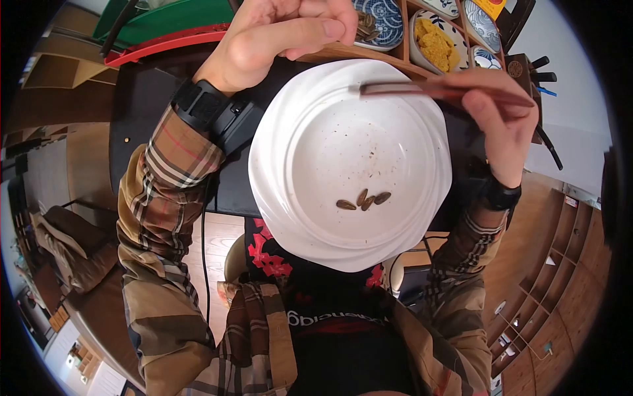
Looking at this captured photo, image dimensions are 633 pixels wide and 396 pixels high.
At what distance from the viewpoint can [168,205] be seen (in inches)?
6.49

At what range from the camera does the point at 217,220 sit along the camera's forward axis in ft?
3.382

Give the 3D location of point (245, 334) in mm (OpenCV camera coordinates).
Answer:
(-79, 172, 204)

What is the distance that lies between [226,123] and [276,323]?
23.8 cm

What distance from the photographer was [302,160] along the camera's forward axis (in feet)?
0.687

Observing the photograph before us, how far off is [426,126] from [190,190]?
24.9 cm

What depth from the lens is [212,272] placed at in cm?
107.0

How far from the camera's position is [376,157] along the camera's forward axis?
21.7 cm

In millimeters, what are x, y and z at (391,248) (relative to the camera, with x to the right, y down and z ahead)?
(96, 58, 214)

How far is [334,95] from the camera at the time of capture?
16.1cm

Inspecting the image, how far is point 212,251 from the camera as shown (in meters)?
1.026

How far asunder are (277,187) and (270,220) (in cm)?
3.4

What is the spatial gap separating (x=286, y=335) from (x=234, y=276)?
0.349 metres

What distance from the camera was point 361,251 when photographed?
0.693 ft

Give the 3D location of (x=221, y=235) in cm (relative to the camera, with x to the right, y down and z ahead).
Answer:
(-48.0, 20.7, 104.0)

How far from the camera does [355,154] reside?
0.702 feet
